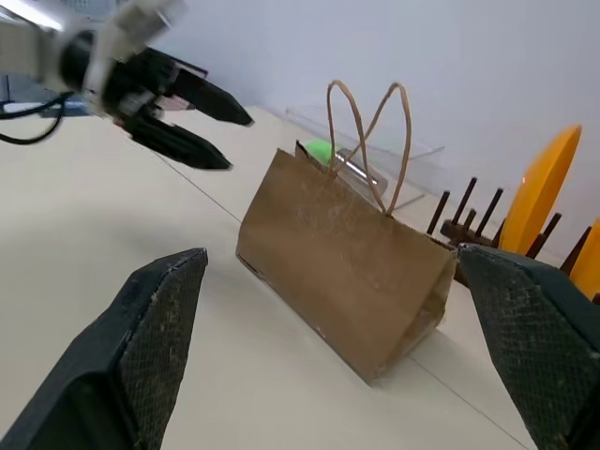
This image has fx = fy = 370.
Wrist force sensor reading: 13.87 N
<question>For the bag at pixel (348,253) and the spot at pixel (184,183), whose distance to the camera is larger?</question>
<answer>spot at pixel (184,183)</answer>
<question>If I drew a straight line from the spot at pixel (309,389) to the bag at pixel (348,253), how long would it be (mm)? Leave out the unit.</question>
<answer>109</answer>
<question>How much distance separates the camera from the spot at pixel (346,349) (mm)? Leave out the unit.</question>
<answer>303</answer>
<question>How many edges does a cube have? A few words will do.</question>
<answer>Twelve edges</answer>
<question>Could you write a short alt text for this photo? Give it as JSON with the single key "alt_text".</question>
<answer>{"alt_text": "A brown paper bag with looped handles on a pale table, with black gripper fingers in the foreground and another robot gripper at the upper left."}</answer>
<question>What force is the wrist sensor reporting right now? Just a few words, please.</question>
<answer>13.87 N</answer>
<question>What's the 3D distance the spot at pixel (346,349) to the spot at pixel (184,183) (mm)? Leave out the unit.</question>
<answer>322</answer>
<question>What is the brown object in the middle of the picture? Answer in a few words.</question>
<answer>A brown paper bag</answer>
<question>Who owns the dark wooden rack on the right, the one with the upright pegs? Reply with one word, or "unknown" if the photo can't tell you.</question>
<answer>Unknown</answer>
